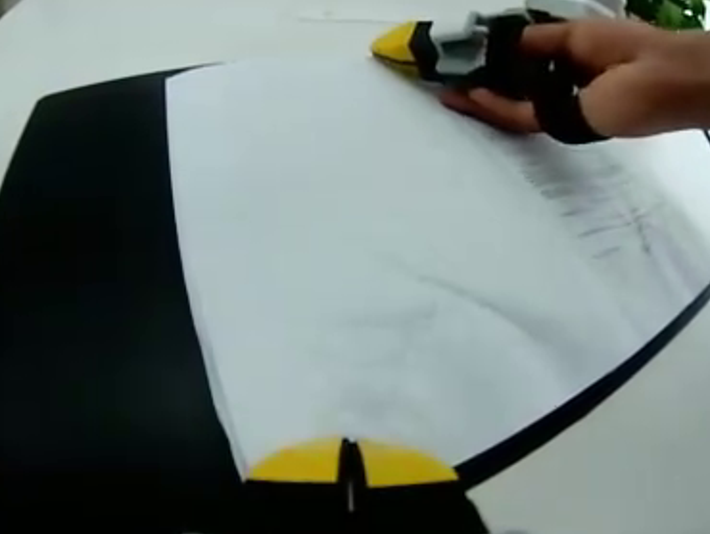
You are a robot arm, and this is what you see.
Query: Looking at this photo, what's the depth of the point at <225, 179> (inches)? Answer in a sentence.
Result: The point at <225, 179> lies at roughly 7.6in from the camera.
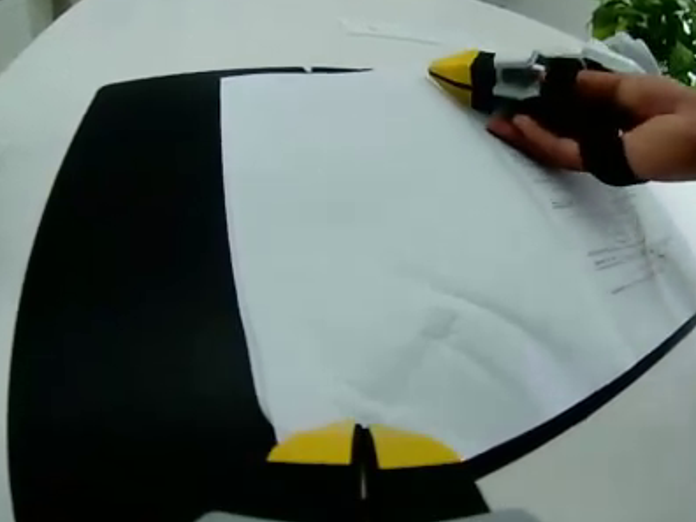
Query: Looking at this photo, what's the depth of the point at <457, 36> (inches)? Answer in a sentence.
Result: The point at <457, 36> lies at roughly 19.5in from the camera.
